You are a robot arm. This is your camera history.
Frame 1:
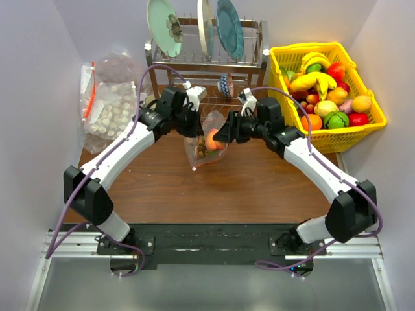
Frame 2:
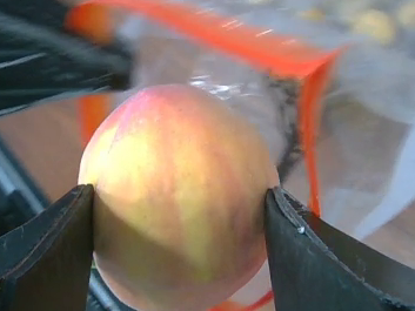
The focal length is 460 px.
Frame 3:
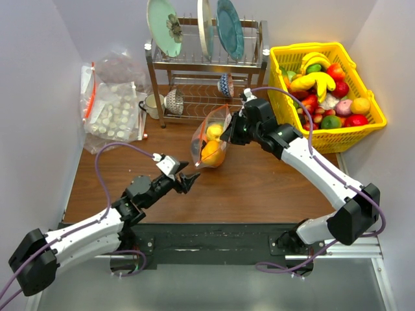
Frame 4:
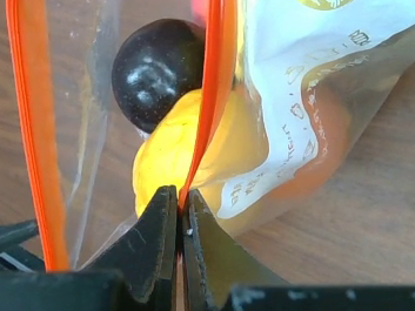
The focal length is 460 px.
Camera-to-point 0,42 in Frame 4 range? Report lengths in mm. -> It's about 523 millimeters away.
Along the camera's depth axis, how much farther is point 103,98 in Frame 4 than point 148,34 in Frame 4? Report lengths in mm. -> Looks like 199 millimeters.
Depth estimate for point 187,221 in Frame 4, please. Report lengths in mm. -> I'd say 111 millimeters.
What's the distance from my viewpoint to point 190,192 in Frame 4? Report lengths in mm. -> Roughly 134 millimeters from the viewpoint.
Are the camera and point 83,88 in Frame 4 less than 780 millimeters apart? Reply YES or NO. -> YES
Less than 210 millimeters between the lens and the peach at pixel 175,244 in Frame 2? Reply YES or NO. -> YES
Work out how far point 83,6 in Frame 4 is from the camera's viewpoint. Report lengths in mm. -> Roughly 454 millimeters.
